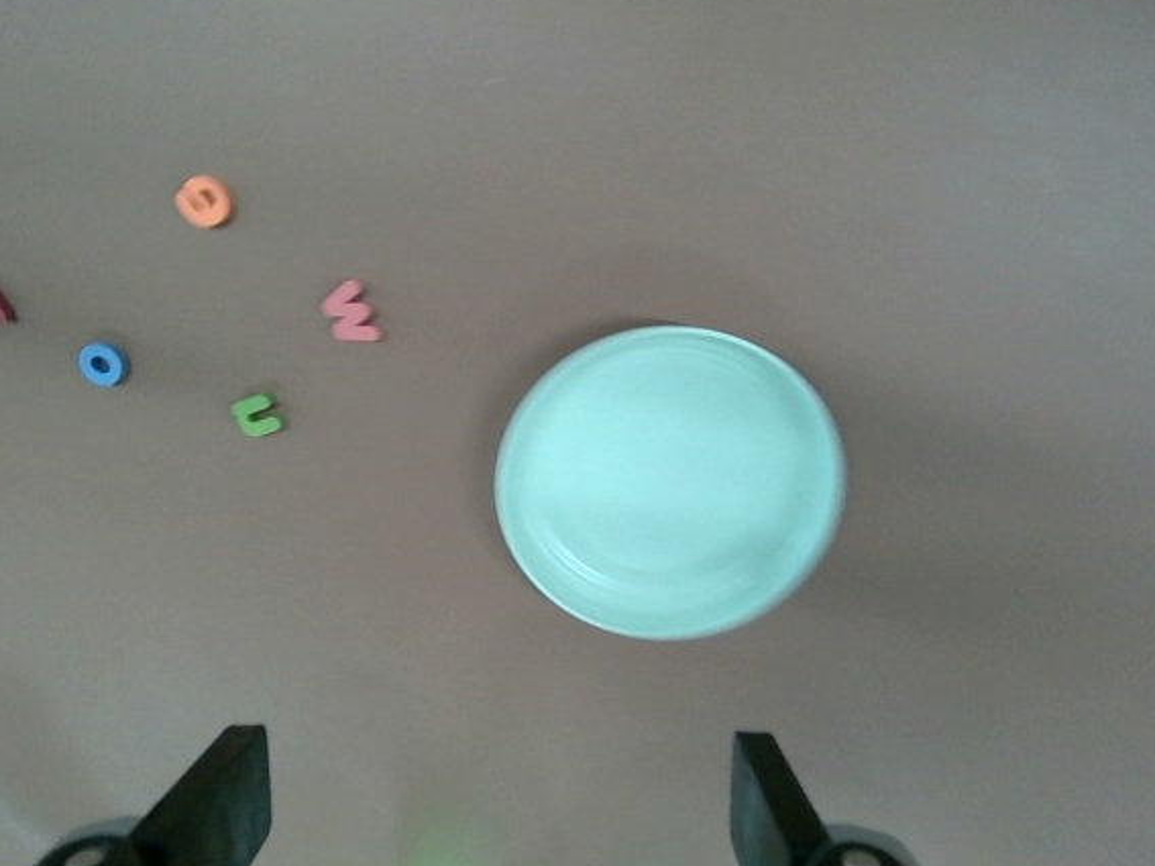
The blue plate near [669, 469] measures 0.20 m across.
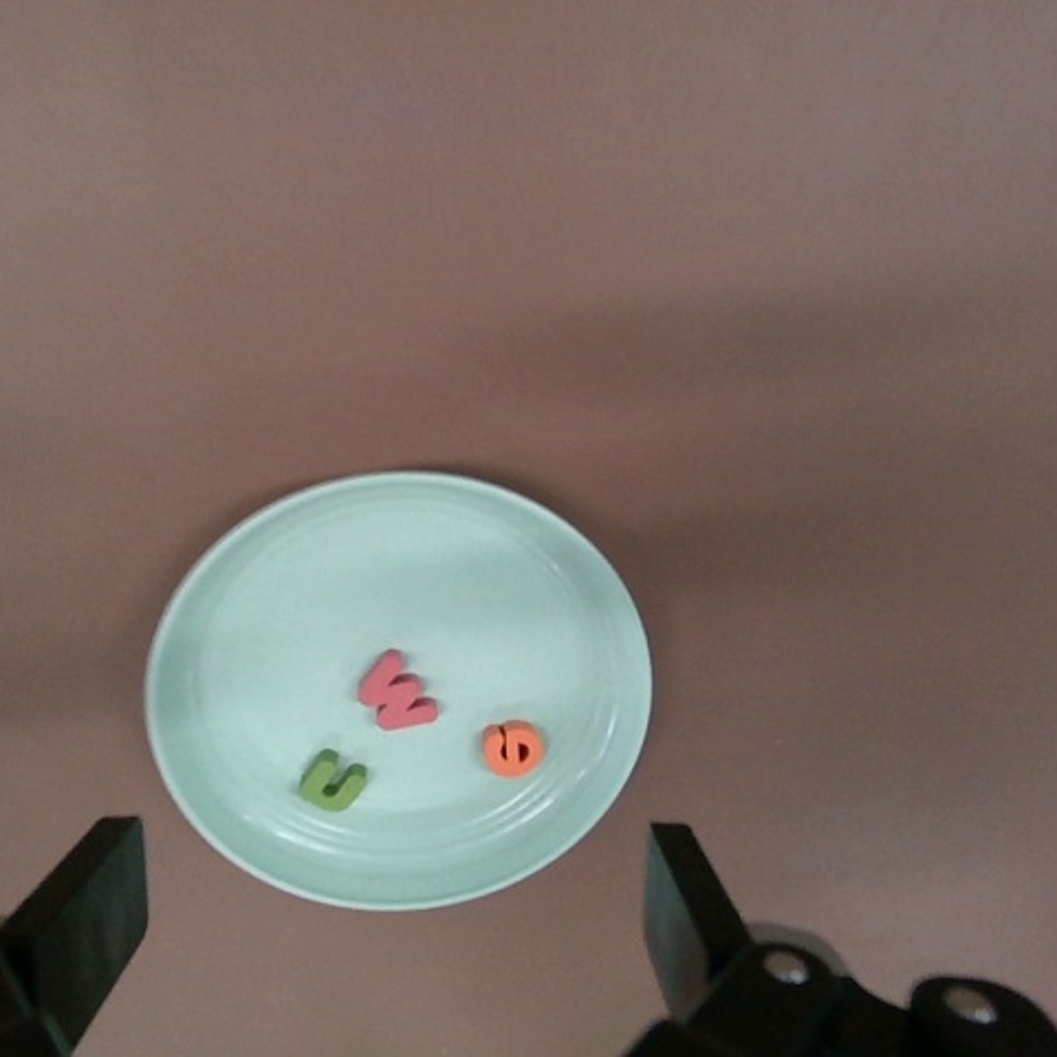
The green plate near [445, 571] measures 0.20 m across.
